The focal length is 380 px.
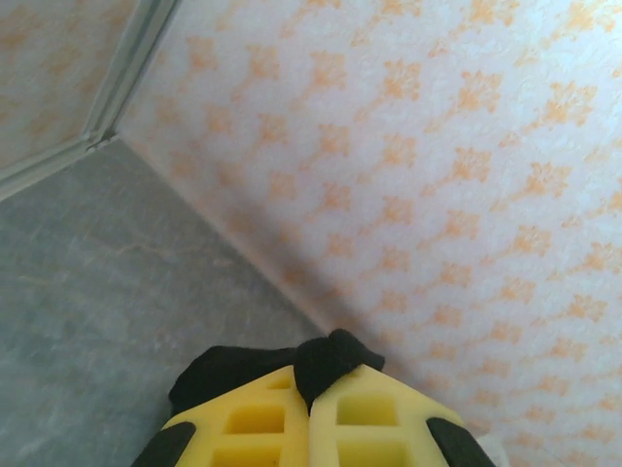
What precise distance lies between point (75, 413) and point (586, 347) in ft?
2.38

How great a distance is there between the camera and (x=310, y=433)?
61mm

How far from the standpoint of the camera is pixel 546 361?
637mm

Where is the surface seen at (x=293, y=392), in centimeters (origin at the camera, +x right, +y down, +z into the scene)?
(-0.3, 3.1, 7.4)

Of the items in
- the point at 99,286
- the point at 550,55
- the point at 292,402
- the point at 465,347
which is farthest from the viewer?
the point at 465,347

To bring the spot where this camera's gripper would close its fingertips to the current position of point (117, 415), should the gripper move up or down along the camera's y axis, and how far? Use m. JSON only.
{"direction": "down", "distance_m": 0.189}

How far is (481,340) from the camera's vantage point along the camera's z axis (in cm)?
66.0

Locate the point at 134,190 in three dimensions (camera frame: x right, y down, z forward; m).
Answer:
(-0.284, -0.073, 0.629)

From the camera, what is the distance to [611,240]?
490mm

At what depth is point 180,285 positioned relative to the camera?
60.5 cm

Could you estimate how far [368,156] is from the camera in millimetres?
542

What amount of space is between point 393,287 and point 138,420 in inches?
16.96

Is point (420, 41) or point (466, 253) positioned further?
point (466, 253)

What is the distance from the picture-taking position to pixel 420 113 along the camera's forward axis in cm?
48.5

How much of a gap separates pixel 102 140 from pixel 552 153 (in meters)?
0.68

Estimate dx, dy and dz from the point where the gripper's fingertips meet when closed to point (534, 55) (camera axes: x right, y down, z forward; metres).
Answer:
(0.245, -0.228, 0.316)

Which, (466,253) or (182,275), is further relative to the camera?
(182,275)

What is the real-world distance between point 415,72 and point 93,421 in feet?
1.86

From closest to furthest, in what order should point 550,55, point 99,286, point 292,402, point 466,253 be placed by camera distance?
point 292,402
point 550,55
point 99,286
point 466,253

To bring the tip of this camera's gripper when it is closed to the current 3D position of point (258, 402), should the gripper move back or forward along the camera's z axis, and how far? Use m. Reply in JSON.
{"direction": "back", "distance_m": 0.022}

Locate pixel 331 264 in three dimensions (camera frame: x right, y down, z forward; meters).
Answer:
(0.046, 0.053, 0.681)

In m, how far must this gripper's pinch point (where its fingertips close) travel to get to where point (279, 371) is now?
0.01

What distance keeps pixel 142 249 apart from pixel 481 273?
525mm

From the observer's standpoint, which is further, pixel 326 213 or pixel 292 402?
pixel 326 213

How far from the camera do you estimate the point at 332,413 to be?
6.6 centimetres

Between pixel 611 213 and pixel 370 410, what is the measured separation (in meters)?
0.55

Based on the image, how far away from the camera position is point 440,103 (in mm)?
470
